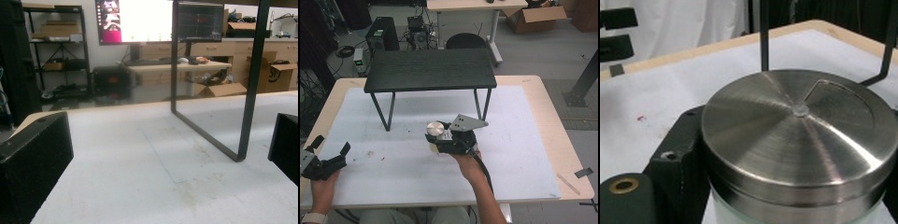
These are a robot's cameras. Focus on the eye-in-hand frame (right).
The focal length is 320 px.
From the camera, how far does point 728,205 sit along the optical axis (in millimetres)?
78

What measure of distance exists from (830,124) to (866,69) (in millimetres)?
409

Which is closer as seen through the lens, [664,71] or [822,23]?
[664,71]

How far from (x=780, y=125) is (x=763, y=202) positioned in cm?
2.1

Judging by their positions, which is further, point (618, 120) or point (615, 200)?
point (618, 120)

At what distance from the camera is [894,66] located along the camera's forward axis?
0.460 metres

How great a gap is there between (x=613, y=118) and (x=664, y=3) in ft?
4.542

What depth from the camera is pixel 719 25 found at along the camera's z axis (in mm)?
1733

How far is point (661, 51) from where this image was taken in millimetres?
1703

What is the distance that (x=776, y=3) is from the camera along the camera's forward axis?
197.3 cm

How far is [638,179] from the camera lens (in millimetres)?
71

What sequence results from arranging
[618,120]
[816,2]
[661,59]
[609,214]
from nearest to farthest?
[609,214] → [618,120] → [661,59] → [816,2]

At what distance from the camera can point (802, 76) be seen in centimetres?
10.6

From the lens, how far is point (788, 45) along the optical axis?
54.1 centimetres

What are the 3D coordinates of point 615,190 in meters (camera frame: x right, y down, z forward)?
(-0.028, 0.017, 0.068)

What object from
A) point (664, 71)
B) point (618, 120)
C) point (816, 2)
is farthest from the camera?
point (816, 2)

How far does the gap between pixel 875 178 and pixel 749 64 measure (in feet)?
1.397

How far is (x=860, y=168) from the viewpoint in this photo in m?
0.070

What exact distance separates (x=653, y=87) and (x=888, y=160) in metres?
0.404

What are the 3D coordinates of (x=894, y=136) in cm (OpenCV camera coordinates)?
(3.7, 0.6, 7.8)

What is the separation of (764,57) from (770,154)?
0.242 metres

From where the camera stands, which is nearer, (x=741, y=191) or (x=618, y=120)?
(x=741, y=191)

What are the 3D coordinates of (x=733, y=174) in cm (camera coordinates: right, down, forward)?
(-0.4, 1.4, 7.2)
